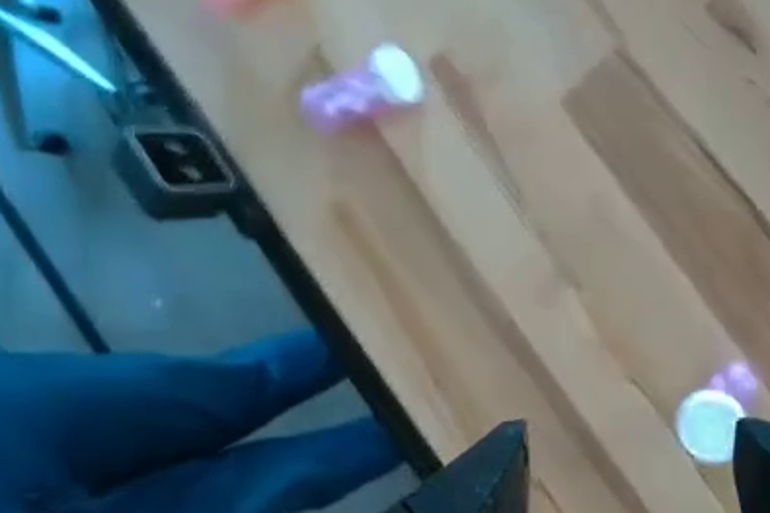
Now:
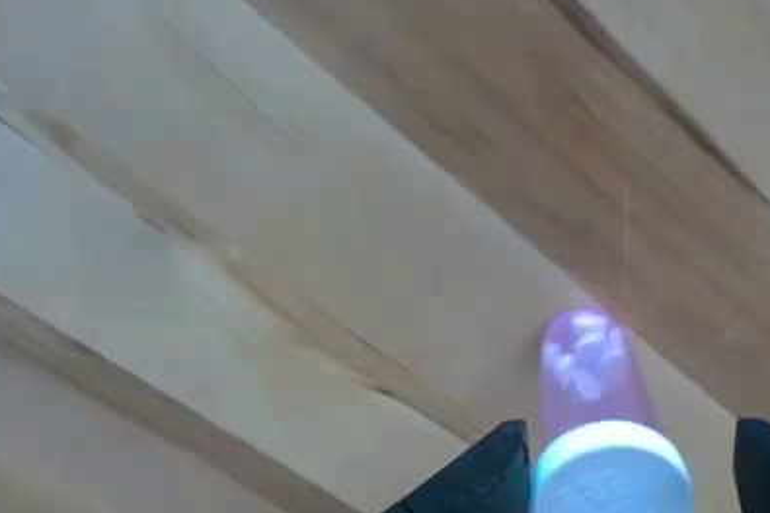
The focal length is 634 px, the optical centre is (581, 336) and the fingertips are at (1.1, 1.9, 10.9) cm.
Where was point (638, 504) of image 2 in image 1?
[721, 424]
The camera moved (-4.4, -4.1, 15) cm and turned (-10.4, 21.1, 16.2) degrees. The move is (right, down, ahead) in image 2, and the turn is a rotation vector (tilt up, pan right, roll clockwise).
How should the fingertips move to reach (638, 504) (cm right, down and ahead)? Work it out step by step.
Match in image 1: (721, 424)
Lens distortion: small
With the camera's turn undone = (721, 424) rotated by (10.4, -21.1, -16.2) degrees = (489, 299)
Disparity in y = 299 - 504 = -205 px
Pixels from centre = 299 - 336 = -37 px
Depth = (focal length * move down - pixels from centre * move ahead) / disparity = (634 * (-4.1) - (-37) * 15) / (-205) = (-2599.4 - (-555)) / (-205) = -2044.4 / (-205) = 10.0 cm
Right of the camera = (x - centre x) * depth / focal length = (638 - 581) * 10.0 / 634 = 0.9 cm
Down from the camera = (y - centre y) * depth / focal length = (504 - 336) * 10.0 / 634 = 2.6 cm
Offset = (right, down, depth) - fingertips = (0.9, 2.6, 10.0) - (1.1, 1.9, 10.9) = (-0.2, 0.7, -0.9) cm
Between the fingers? yes
